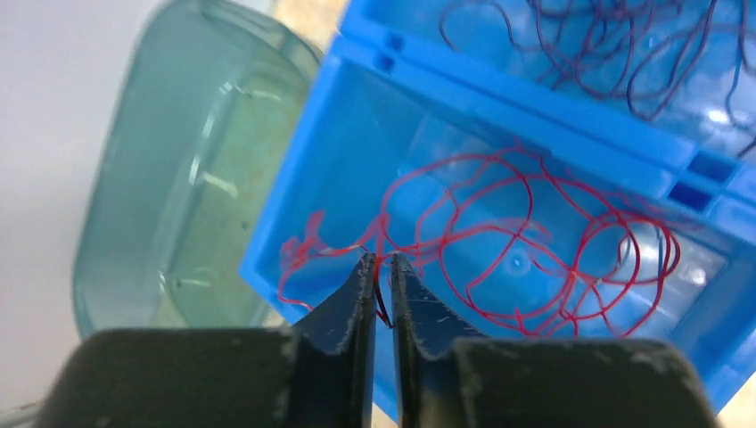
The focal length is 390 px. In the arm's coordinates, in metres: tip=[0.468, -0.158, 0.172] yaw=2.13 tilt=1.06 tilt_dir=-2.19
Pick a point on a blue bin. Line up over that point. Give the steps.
Blue bin: at (392, 118)
Going straight down, the gripper lands at: (498, 253)
Offset right in the image ≈ -0.051 m
Offset up in the image ≈ 0.090 m
Image right, in the arm's axes = (cos(yaw), sin(yaw)) = (cos(2.13), sin(2.13)) = (-0.531, 0.848)
Image up, in the arm's axes = (-sin(yaw), cos(yaw)) = (-0.848, -0.531)
Move = offset right × image right + offset up × image up = -0.051 × (-0.531, 0.848) + 0.090 × (-0.848, -0.531) = (-0.049, -0.091) m
Goal = tip + move = (0.468, -0.158) + (-0.049, -0.091) = (0.419, -0.249) m
Length of the move = √((-0.049)² + (-0.091)²) = 0.103 m
Lined up before the move (within 0.02 m)? 0.103 ≥ 0.02, so no
